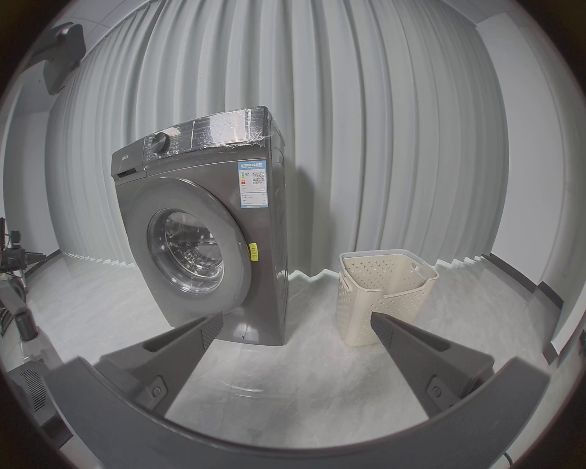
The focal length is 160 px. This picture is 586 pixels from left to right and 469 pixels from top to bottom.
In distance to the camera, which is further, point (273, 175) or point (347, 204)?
point (347, 204)

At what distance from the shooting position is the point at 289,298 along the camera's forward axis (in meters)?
0.90

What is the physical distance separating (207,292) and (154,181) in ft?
1.30

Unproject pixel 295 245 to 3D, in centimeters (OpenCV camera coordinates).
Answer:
(1.1, 7.8, 101.6)

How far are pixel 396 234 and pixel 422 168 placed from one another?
47.0cm

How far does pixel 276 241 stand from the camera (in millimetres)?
436

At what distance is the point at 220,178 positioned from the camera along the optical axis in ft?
1.15

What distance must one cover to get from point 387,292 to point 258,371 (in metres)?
0.73

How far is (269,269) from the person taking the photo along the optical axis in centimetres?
44.0

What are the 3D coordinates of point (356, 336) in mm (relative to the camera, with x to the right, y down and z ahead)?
(254, 417, 550)

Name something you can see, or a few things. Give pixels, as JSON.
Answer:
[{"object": "dark baseboard", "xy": [518, 274]}, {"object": "machine", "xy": [202, 231]}]

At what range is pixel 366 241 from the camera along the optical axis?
1.00 metres

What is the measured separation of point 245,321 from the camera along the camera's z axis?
0.54 meters

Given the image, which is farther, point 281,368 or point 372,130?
point 372,130

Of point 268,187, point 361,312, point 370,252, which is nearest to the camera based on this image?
point 268,187

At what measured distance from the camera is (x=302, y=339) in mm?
639

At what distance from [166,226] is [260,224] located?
14.72 inches

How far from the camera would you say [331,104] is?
2.333 feet
